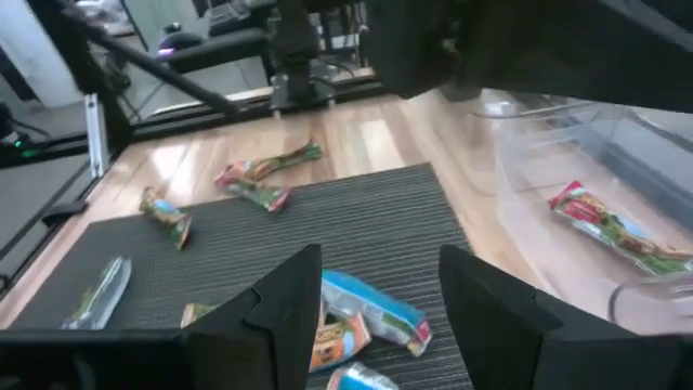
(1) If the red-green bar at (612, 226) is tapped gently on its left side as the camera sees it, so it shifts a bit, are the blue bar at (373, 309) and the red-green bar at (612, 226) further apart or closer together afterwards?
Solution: Further apart.
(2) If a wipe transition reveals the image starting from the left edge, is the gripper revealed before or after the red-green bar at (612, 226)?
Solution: Before.
